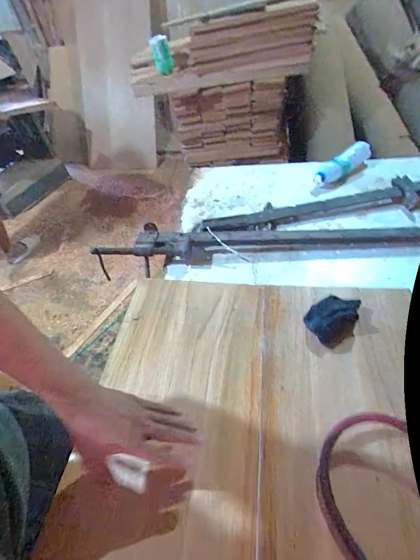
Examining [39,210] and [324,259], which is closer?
[324,259]

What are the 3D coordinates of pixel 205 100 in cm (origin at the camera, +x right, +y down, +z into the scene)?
(-2.6, -100.4, 174.1)

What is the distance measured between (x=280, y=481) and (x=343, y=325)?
27.9 cm

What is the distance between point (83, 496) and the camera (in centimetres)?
43.9

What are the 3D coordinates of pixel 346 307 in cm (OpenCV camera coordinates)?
(25.6, 5.1, 58.1)

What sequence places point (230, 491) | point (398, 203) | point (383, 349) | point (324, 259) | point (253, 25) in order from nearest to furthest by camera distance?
point (230, 491)
point (383, 349)
point (324, 259)
point (398, 203)
point (253, 25)

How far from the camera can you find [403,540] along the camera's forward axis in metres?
0.373

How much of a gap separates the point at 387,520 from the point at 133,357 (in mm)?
462

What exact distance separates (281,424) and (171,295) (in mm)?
336

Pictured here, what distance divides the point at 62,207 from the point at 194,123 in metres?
1.255

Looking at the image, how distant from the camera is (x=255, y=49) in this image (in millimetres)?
1566

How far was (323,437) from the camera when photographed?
44.6 cm

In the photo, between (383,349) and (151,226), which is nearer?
(383,349)

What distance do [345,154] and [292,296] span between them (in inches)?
23.49

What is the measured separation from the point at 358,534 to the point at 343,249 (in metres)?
0.548

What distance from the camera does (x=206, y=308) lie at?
639 mm

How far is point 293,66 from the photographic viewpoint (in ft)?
5.530

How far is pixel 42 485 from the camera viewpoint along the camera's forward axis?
0.444 m

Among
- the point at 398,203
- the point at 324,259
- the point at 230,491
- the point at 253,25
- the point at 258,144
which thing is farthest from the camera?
the point at 258,144

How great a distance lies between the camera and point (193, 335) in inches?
24.71

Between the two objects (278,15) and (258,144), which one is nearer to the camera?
(278,15)

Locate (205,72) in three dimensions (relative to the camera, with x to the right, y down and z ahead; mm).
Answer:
(-26, -1146, 1715)

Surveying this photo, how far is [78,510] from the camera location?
1.405ft
